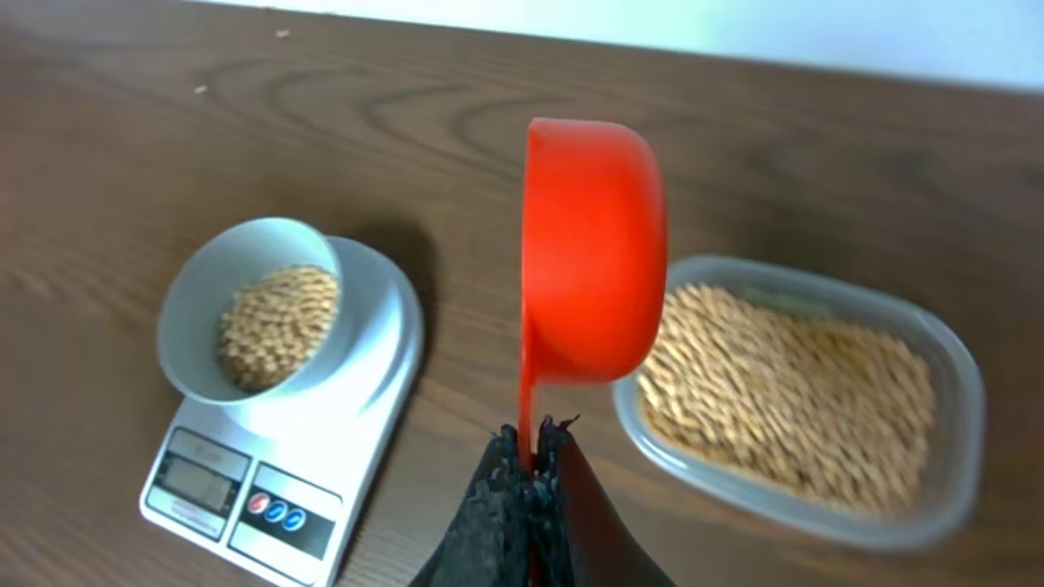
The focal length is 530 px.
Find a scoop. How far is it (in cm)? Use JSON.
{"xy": [596, 211], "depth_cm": 9.5}
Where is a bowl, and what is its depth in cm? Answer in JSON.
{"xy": [785, 291], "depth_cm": 28.0}
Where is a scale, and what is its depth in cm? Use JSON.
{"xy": [266, 463], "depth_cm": 34.0}
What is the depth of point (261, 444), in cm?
34.6
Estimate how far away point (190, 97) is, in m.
0.523
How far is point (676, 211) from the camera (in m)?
0.380
